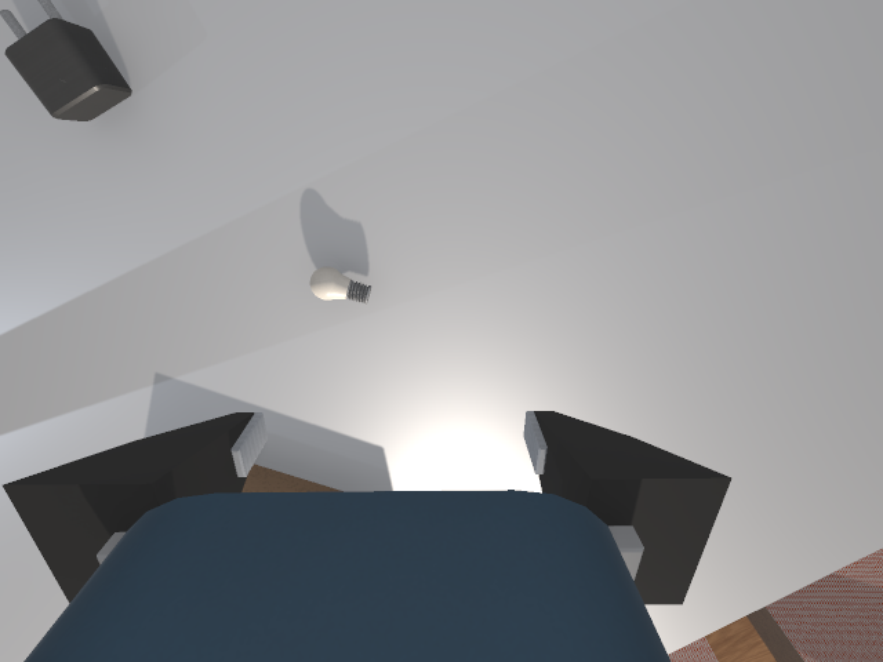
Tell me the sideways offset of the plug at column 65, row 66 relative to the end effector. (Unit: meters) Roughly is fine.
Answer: left by 0.15
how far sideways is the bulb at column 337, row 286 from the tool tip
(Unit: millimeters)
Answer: left by 42
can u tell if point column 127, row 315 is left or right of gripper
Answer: left
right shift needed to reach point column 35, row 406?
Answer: no
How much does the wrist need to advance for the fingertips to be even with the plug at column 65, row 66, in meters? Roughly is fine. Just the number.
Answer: 0.11
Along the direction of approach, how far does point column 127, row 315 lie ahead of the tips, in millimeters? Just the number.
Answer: 137
